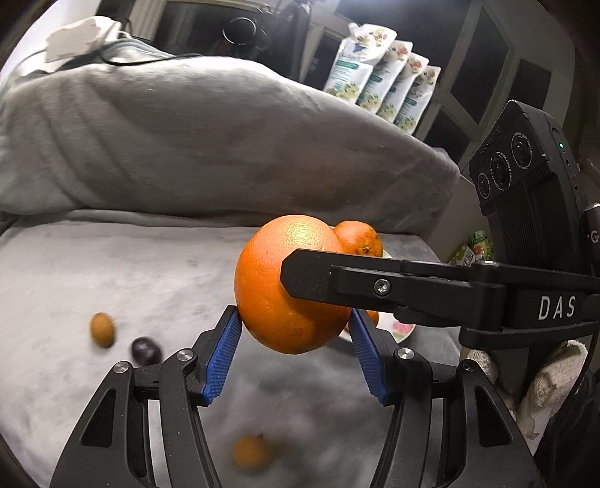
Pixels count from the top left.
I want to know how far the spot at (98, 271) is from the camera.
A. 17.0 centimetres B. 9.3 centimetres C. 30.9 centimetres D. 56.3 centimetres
A.
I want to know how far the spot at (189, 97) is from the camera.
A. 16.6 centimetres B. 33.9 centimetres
A.
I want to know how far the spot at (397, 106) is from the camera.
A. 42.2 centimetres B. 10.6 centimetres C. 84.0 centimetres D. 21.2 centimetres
A.
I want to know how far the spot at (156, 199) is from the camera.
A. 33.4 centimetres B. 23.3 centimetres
B.
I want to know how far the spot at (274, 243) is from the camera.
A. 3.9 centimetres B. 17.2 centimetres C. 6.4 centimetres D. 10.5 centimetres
D.
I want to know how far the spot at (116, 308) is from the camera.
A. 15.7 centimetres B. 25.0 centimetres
A.
